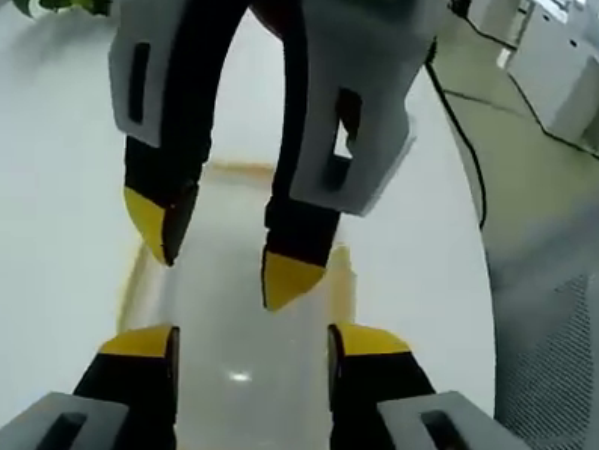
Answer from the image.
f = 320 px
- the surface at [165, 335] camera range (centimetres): 10
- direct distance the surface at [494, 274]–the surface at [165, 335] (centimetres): 30
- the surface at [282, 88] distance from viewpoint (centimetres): 36
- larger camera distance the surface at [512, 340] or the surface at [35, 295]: surface at [512, 340]
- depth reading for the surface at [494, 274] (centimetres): 27
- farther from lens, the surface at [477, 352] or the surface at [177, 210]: surface at [477, 352]
